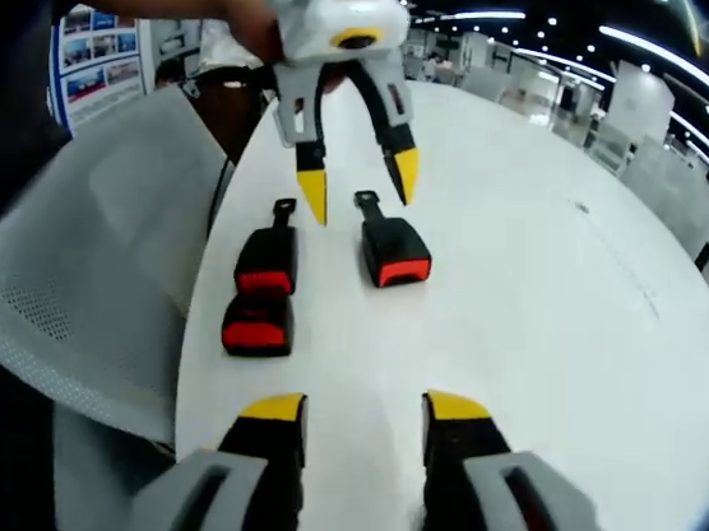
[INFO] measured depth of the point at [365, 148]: 46 cm.
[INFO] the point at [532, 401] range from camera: 15 cm.
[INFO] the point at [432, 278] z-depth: 24 cm.
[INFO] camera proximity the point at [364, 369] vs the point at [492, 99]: The point at [364, 369].
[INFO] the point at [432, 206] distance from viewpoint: 33 cm.
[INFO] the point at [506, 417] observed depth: 15 cm.
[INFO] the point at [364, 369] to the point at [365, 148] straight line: 41 cm.
